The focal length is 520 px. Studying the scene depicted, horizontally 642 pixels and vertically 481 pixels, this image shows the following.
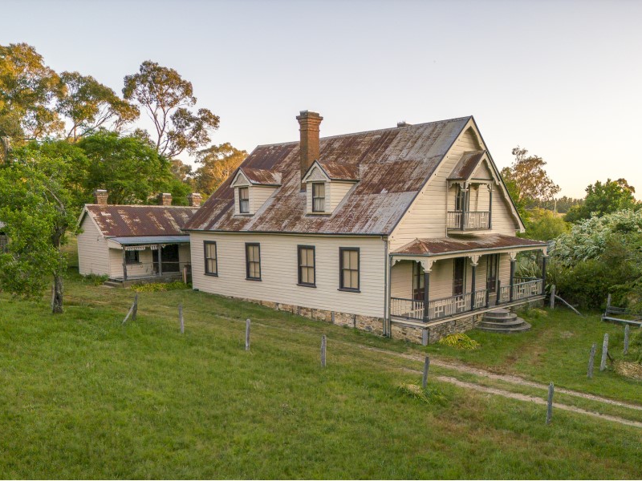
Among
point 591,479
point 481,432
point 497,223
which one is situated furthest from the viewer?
point 497,223

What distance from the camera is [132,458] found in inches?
370

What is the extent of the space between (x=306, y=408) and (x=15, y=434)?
5666 mm

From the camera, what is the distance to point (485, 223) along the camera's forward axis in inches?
929

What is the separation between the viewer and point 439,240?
2129 cm

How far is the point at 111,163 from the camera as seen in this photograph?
131 ft

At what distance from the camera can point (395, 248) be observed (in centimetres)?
1963

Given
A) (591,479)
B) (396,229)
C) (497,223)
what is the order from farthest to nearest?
(497,223) → (396,229) → (591,479)

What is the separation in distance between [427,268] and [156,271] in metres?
18.2

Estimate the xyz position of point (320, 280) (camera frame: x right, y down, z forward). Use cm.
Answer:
(0, 167, 2182)

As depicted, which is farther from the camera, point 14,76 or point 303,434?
point 14,76

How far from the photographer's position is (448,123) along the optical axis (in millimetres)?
22667

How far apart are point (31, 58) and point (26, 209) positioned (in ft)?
146

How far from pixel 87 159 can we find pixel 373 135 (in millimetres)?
22142

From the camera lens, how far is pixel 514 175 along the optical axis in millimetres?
55605

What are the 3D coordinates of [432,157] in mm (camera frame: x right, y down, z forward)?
(4701, -3479, 21504)

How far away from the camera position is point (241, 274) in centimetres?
2533

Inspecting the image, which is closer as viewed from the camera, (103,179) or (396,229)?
(396,229)

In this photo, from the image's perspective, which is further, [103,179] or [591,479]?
[103,179]

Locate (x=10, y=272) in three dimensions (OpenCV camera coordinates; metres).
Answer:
(-9.82, 1.03, 16.82)

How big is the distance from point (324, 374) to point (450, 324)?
25.8 feet

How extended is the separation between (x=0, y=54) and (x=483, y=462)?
58.3 m

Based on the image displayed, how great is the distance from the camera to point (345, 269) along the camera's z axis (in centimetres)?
2102
